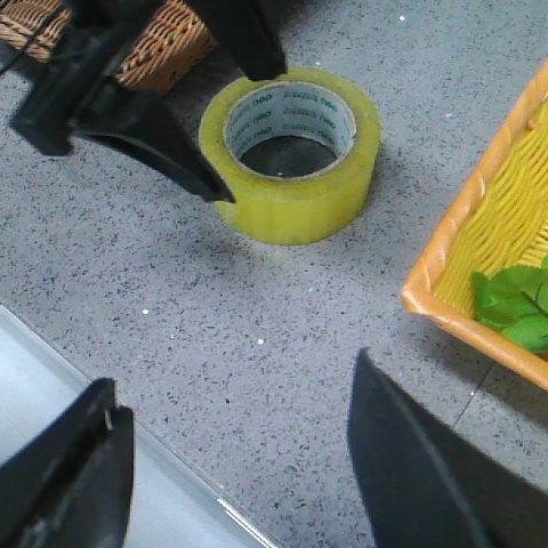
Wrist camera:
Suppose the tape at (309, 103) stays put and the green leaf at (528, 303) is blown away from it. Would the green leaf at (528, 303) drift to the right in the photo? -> yes
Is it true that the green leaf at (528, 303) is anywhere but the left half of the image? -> yes
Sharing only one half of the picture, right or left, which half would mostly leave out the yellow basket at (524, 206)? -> left
